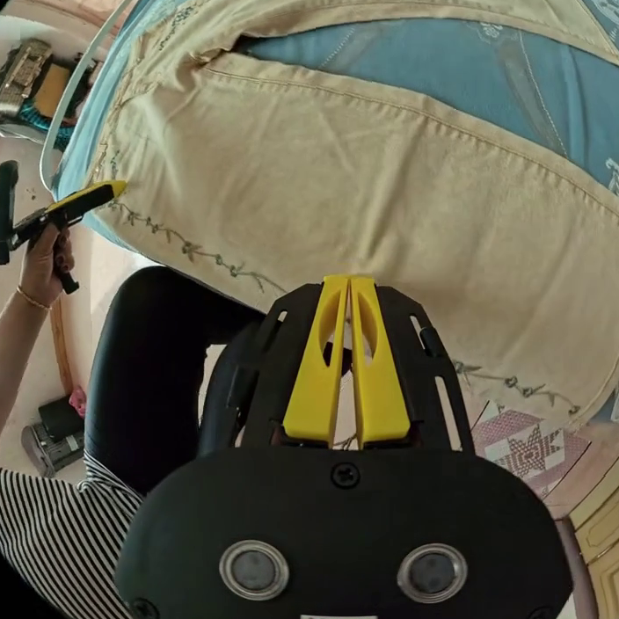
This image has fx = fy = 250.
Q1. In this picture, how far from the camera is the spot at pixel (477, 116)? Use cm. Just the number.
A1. 13.7

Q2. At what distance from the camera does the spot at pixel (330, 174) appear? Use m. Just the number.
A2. 0.189

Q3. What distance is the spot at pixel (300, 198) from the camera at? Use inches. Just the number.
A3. 7.9

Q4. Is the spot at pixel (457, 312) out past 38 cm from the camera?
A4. nope

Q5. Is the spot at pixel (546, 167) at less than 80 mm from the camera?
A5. nope

